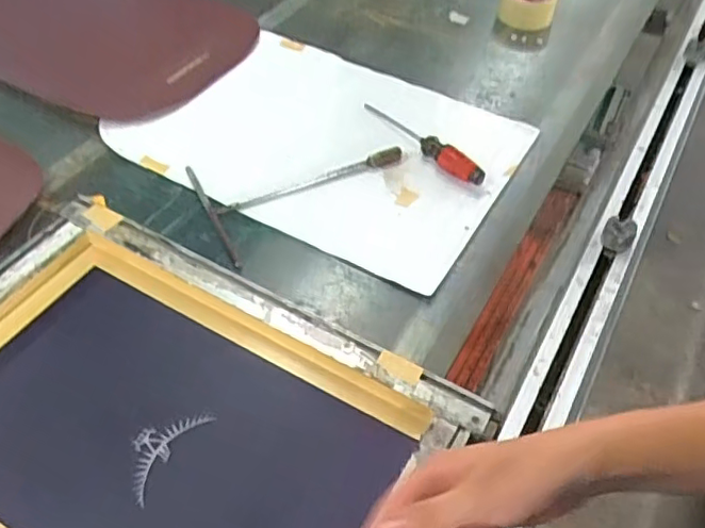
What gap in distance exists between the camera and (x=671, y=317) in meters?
1.664

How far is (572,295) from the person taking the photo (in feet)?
2.369

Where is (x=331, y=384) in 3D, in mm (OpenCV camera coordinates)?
(-22, 127, 667)

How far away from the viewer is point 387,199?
33.40 inches

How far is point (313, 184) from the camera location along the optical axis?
2.785ft

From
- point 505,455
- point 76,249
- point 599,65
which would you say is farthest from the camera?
point 599,65

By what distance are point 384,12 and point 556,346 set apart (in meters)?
0.735

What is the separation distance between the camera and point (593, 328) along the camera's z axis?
0.691 meters

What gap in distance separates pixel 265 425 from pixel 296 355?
7.9 centimetres

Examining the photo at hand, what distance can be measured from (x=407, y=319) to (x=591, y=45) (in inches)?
28.48

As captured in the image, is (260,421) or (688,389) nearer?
(260,421)

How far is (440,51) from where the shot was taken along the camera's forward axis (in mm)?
1071

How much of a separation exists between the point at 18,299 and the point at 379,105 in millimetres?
561

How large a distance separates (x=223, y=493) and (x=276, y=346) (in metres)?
0.158

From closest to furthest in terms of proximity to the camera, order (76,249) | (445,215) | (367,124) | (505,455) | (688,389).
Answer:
(505,455), (76,249), (445,215), (367,124), (688,389)

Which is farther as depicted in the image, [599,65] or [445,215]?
[599,65]

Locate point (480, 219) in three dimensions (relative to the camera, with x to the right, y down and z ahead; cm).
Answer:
(16.6, -5.7, 82.5)

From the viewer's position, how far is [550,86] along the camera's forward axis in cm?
102.3

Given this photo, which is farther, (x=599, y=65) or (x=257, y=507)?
(x=599, y=65)

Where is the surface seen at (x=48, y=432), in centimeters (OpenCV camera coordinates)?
(-30.5, 16.9, 63.8)

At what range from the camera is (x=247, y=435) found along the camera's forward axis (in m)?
0.660

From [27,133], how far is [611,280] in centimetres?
79.9

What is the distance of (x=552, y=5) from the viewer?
112.7 cm
